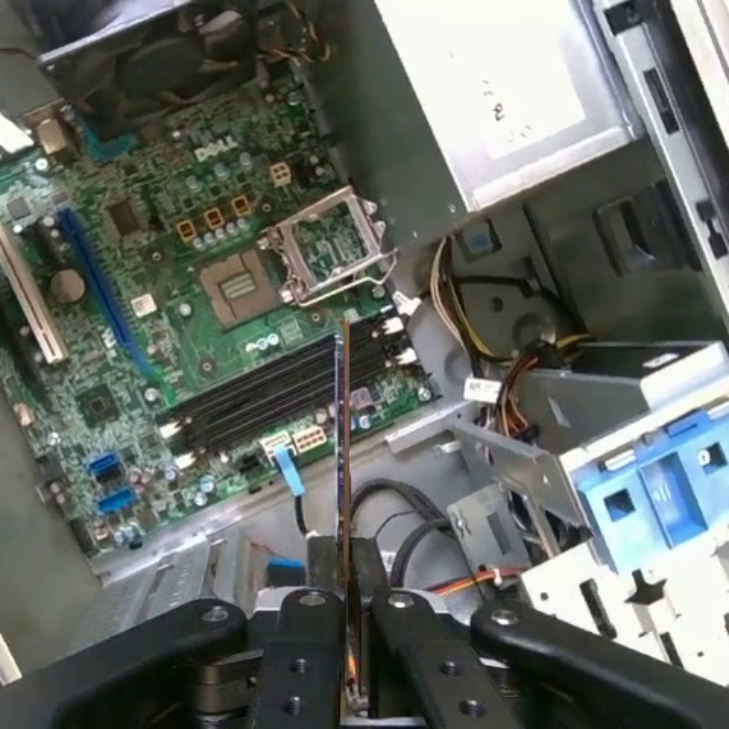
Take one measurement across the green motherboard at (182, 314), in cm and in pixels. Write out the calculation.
True size ≈ 22.8 cm
Opposite edges: (112, 155), (258, 487)
Size in the image = √((258 − 112)² + (487 − 155)²) = 363 px
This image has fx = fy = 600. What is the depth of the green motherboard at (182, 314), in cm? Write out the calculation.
Distance = focal length × true size ÷ size in the image = 600 × 22.8 ÷ 363 = 37.7 cm
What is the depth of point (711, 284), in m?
0.244
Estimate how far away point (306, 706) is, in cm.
8.0
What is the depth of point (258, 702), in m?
0.081
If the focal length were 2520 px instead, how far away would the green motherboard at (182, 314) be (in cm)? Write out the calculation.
Distance = focal length × true size ÷ size in the image = 2520 × 22.8 ÷ 363 = 158.3 cm
